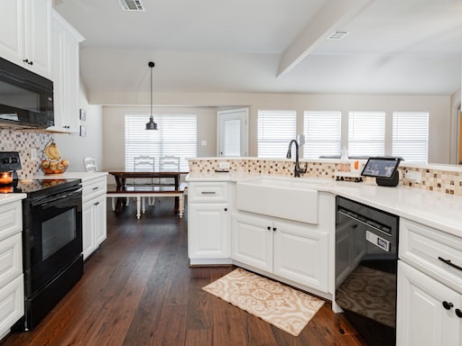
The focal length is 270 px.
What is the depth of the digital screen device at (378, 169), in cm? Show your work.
Opposite edges: (361, 175), (401, 159)
Actual size ~ 32.4 cm
Apparent size = sqrt((401 - 361)**2 + (175 - 159)**2) = 43 px
Distance from the camera = focal length * actual size / apparent size = 270 * 32.4 / 43 = 203.4 cm
